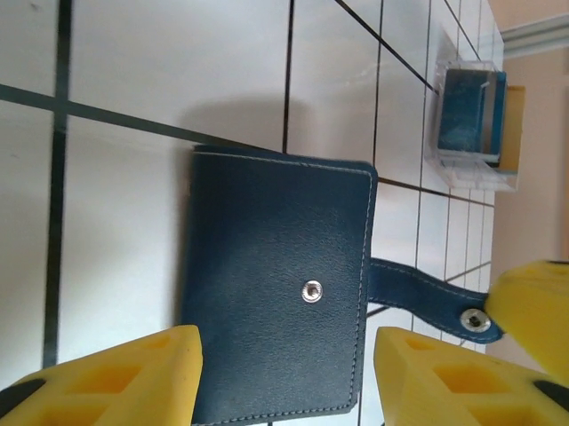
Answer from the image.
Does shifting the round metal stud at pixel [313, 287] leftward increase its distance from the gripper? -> no
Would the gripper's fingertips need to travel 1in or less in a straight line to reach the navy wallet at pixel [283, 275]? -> no
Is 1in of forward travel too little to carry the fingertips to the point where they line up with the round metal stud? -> yes
